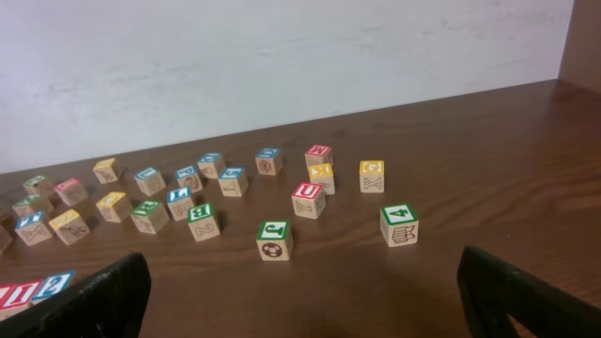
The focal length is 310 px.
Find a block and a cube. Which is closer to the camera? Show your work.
Block: pixel (399, 221), depth ~ 30.2 cm
Cube: pixel (203, 224), depth ~ 35.5 cm
Compare the depths: 30.2 < 35.5
Closer to the camera: block
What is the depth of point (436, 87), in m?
0.606
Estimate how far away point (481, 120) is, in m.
0.519
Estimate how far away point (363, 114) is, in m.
0.613
